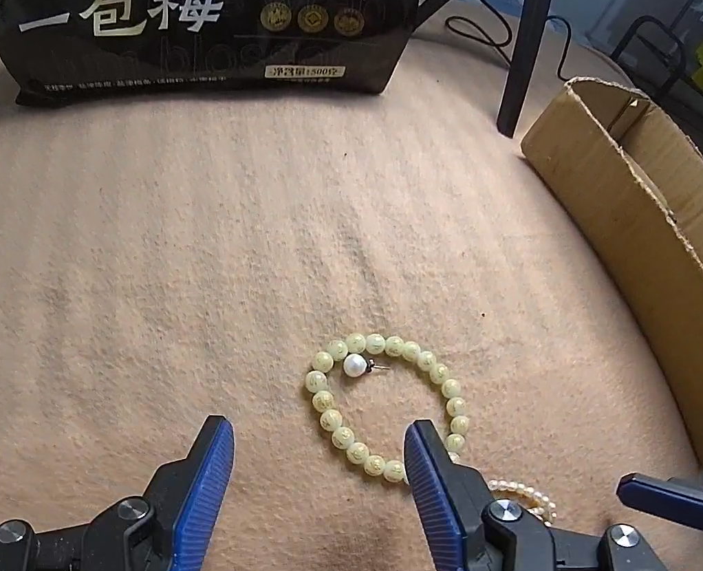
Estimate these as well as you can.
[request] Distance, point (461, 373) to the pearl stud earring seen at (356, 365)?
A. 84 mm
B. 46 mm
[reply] B
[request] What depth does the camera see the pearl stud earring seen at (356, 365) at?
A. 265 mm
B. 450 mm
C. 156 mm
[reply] C
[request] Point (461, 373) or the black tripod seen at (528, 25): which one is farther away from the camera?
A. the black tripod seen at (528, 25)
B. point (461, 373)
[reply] A
